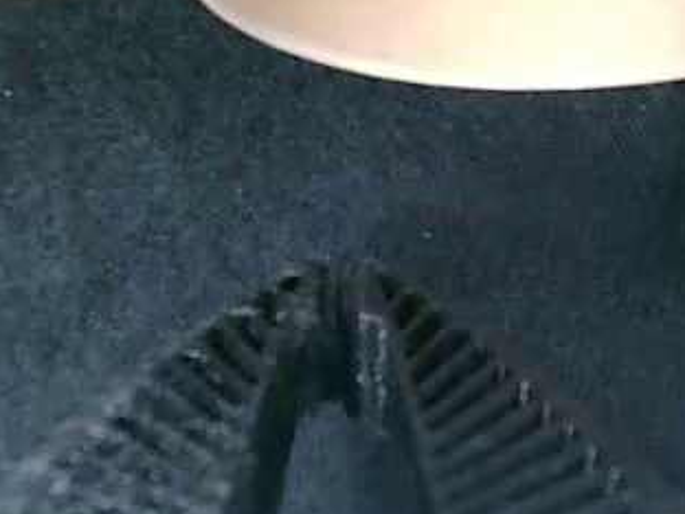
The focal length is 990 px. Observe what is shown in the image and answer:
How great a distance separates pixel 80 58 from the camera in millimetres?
167

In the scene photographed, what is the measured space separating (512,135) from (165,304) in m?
0.064

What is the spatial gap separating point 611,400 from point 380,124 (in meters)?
0.060

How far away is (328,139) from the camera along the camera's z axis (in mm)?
166

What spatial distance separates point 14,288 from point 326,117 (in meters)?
0.057

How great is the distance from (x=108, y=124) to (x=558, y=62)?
74 mm

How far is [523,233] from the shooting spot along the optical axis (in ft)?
0.538

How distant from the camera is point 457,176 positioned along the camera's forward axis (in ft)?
0.541

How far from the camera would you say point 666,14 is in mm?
145

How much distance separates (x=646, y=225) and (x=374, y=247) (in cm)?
4.6

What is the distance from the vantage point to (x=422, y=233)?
164 mm

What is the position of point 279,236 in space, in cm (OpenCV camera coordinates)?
(-1.0, -0.4, 16.6)

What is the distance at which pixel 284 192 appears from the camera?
0.544 ft

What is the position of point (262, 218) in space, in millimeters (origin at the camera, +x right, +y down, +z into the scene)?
(-13, -6, 166)

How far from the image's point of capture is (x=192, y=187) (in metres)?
0.166

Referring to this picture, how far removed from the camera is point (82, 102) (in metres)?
0.167

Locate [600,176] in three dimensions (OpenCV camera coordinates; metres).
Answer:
(0.044, -0.013, 0.165)
